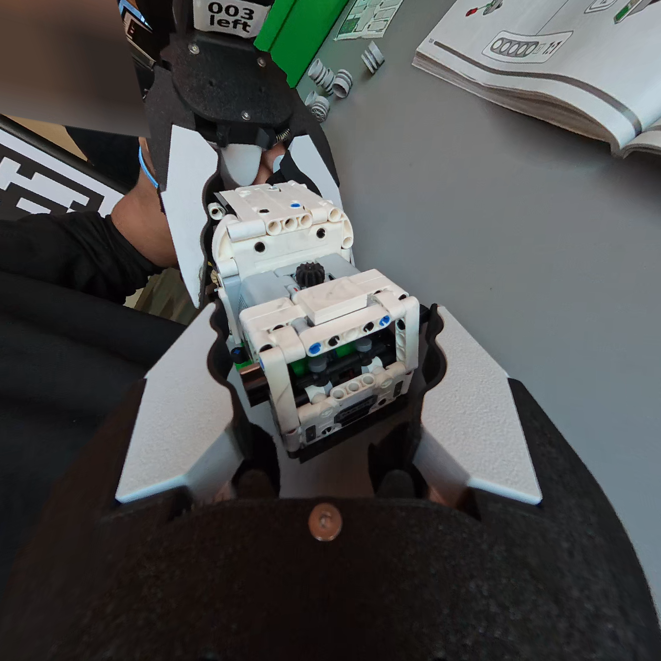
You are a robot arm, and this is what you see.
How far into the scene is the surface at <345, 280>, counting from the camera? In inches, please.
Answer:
5 inches
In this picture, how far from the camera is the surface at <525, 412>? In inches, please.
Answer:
3 inches
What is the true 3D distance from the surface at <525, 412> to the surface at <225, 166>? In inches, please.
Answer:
9 inches
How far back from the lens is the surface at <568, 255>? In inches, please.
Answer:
5 inches
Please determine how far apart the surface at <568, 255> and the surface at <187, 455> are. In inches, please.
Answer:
6 inches
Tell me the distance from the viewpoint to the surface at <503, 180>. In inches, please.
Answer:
6 inches
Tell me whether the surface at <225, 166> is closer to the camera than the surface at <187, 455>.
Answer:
nope
